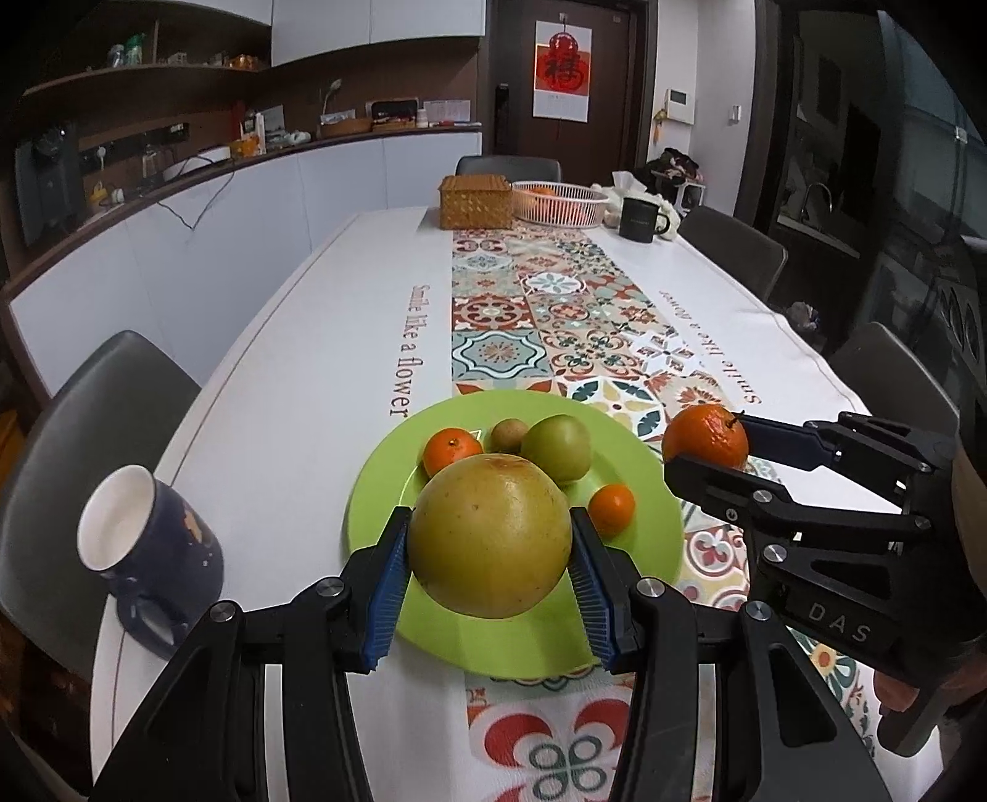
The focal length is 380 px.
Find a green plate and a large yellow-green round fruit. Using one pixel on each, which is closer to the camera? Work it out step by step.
Green plate: at (543, 641), depth ≈ 17.7 cm
Large yellow-green round fruit: at (491, 530), depth ≈ 8.8 cm
Comparison: 8.8 < 17.7
Closer to the camera: large yellow-green round fruit
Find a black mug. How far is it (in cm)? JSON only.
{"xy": [639, 218], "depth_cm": 72.2}
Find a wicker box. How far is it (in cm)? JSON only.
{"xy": [474, 202], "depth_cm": 70.8}
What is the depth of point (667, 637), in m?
0.060
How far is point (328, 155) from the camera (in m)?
1.380
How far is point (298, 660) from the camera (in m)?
0.053
